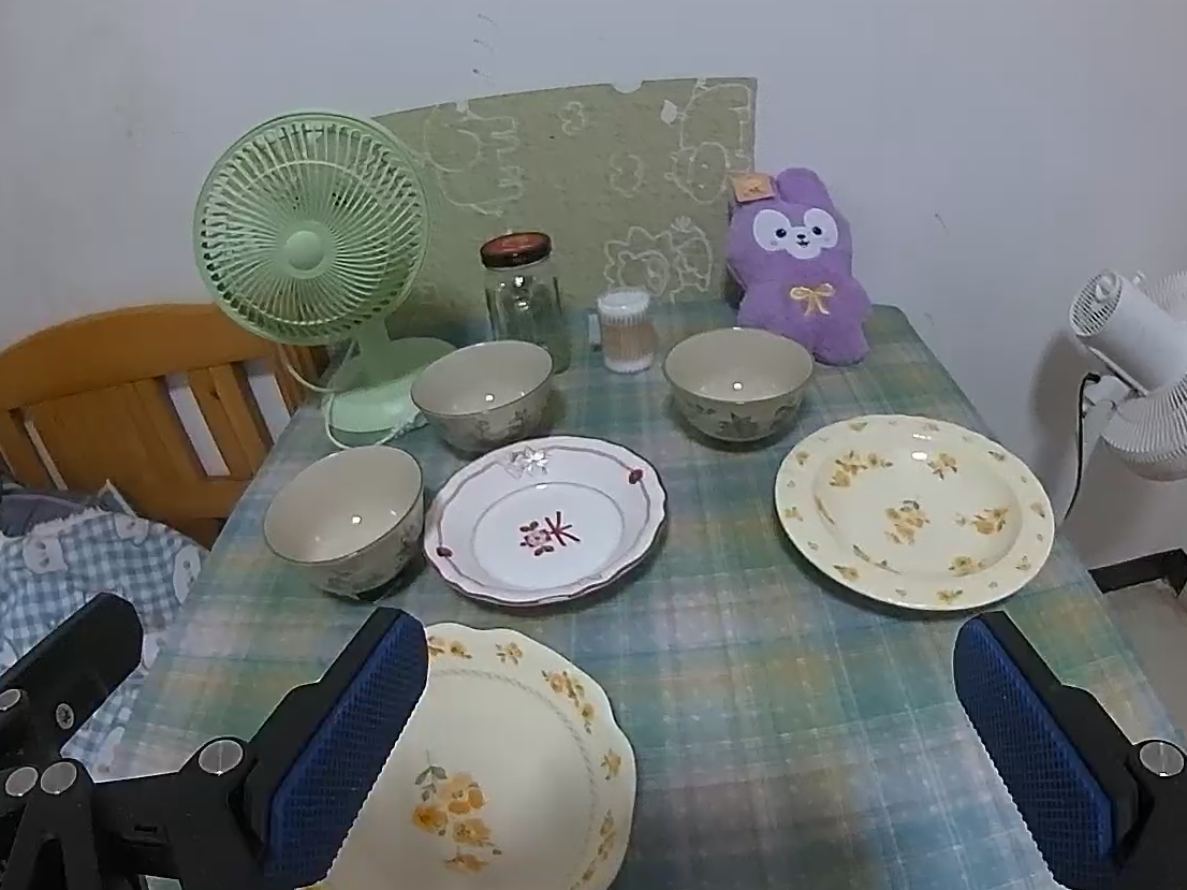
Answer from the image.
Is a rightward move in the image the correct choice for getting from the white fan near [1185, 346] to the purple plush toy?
No.
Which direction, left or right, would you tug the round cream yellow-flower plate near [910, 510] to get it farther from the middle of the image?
Right.
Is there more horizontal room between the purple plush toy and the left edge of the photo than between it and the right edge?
Yes.
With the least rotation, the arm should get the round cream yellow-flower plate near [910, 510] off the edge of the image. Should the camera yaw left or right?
Left.
